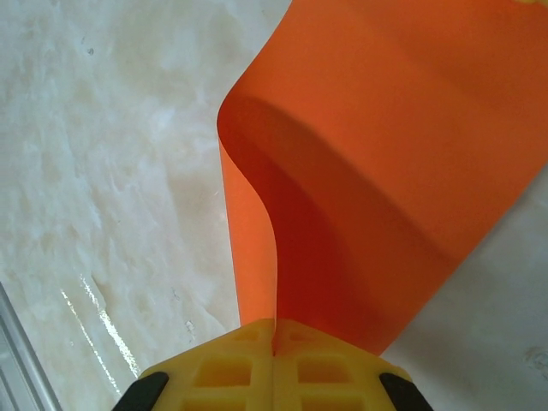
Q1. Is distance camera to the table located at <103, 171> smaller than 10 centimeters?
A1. No.

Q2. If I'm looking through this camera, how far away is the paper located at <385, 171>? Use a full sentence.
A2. Relative to the camera, the paper located at <385, 171> sits at a depth of 10.5 centimeters.

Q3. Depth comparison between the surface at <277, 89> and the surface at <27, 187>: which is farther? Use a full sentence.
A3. From the camera's viewpoint, the farther of the surface at <277, 89> and the surface at <27, 187> is the surface at <27, 187>.

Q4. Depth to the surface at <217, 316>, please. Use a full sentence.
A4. The camera sees the surface at <217, 316> at a depth of 14.1 centimeters.

